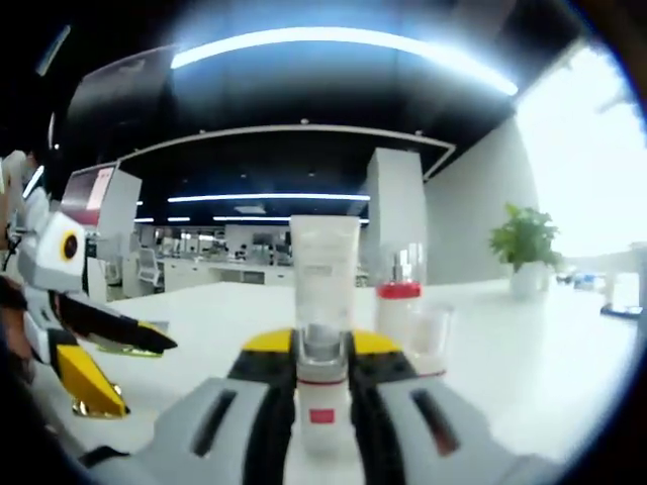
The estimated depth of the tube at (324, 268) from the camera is 6.7 inches.
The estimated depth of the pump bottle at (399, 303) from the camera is 6.2 inches.
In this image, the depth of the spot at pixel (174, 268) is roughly 96.8 inches.
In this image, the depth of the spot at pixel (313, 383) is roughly 3.7 inches.
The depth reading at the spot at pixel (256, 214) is 190.3 inches.
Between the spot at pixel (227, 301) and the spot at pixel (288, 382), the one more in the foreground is the spot at pixel (288, 382).
